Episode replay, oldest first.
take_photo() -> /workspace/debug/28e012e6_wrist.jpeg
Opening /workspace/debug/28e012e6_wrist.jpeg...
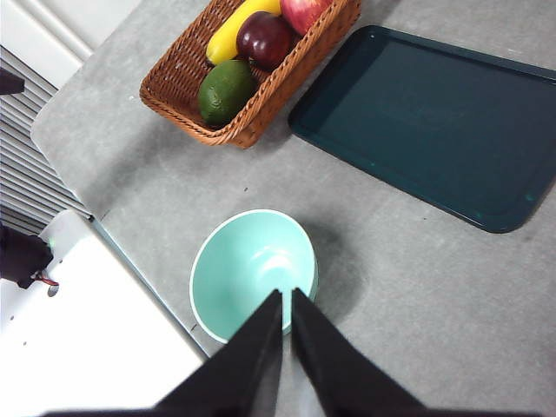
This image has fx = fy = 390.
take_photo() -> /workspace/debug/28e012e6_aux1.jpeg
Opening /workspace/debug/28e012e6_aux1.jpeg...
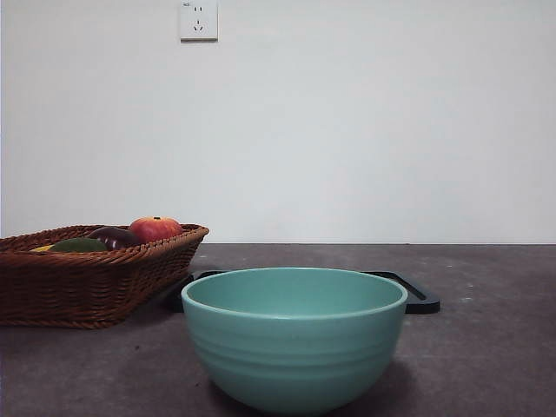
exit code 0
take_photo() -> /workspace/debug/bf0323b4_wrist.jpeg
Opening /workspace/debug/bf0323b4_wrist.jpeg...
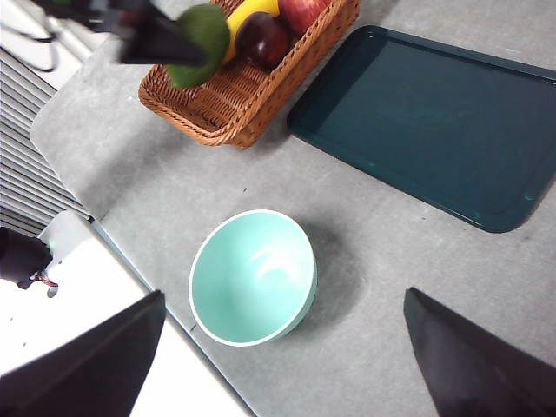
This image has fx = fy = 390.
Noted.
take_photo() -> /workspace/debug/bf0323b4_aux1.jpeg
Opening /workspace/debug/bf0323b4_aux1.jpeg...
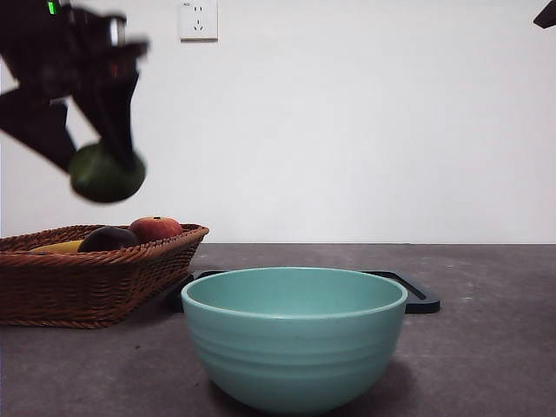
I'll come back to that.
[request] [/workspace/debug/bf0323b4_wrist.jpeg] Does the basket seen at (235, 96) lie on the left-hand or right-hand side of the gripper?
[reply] left
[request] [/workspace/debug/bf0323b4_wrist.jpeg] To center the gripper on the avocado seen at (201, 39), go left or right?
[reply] left
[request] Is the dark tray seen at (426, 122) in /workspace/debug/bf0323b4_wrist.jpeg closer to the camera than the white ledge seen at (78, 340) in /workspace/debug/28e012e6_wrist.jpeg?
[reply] yes
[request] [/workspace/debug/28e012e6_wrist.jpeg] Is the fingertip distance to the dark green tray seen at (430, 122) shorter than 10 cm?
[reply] no
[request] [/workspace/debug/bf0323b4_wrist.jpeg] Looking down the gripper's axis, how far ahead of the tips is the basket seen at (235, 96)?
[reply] 43.2 cm
